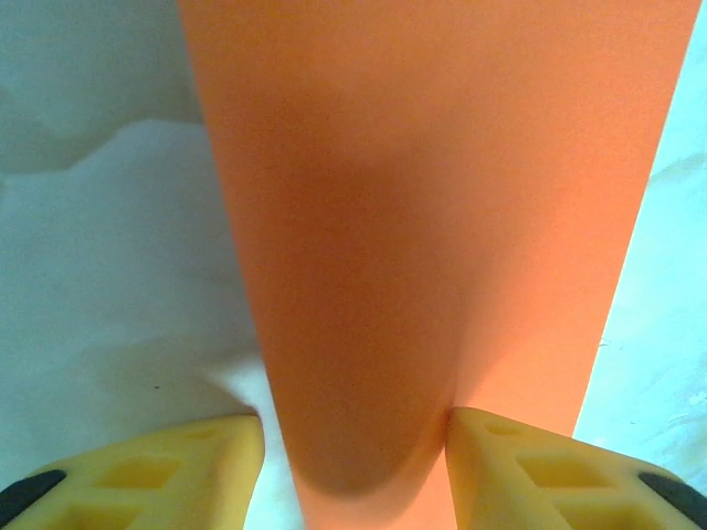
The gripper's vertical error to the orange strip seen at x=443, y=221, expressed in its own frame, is 4.5 cm up.
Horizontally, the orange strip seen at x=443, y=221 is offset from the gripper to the right.
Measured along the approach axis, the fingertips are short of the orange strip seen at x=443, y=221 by 0.7 cm.
